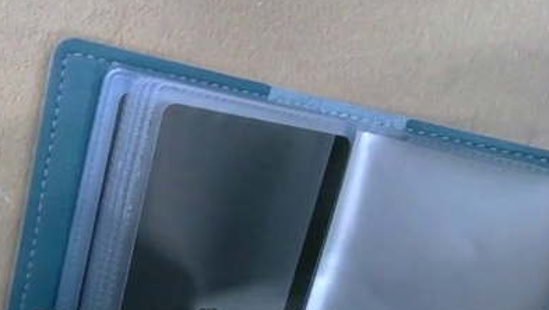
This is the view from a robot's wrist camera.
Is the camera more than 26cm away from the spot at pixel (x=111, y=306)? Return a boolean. false
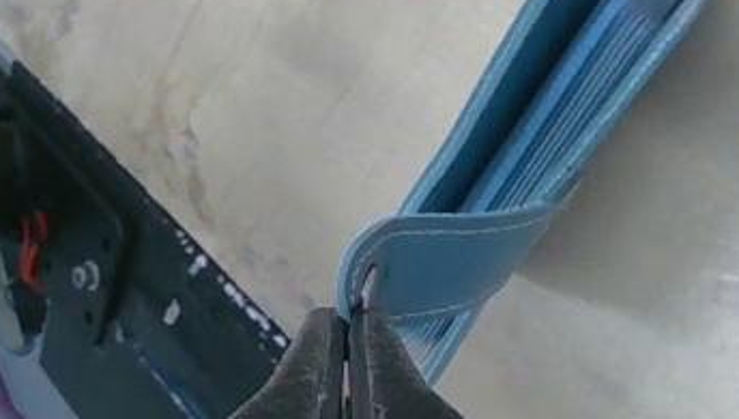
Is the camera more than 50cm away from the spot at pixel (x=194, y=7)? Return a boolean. false
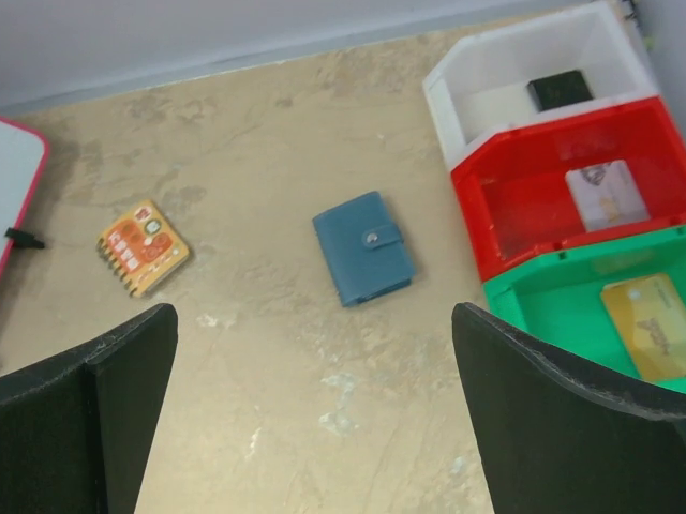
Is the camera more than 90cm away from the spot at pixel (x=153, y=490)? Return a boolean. false
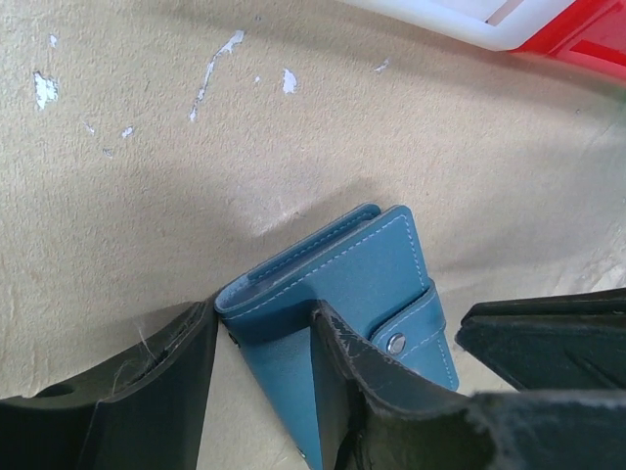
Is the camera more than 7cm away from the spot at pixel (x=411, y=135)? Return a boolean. true
